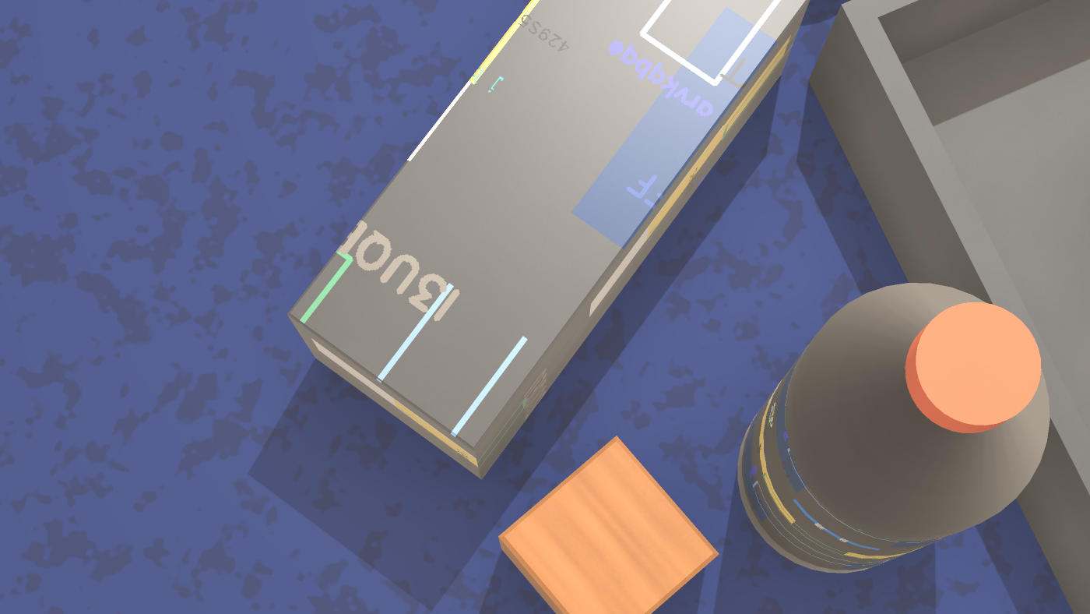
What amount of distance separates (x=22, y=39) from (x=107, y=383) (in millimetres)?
136

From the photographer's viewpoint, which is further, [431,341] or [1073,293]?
[1073,293]

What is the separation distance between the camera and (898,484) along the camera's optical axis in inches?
18.67

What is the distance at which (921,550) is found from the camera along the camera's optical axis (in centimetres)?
63.6

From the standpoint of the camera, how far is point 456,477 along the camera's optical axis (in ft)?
2.104

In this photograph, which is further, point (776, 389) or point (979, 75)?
point (979, 75)

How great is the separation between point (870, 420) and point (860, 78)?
18.1 centimetres

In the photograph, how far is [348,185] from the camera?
0.664 m

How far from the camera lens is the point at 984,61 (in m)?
0.672

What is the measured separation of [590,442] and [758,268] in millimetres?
88

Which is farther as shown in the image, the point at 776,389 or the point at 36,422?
the point at 36,422

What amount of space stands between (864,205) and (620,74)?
122 millimetres

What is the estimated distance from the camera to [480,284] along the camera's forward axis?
578mm

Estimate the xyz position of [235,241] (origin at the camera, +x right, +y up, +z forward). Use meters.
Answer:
(-0.113, 0.024, 0.659)

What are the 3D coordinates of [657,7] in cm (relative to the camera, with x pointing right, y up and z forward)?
(3.7, 9.9, 59.9)

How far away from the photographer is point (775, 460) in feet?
1.790

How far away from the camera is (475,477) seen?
641 mm

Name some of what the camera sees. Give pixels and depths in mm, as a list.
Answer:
- bottle [895, 428]: 462 mm
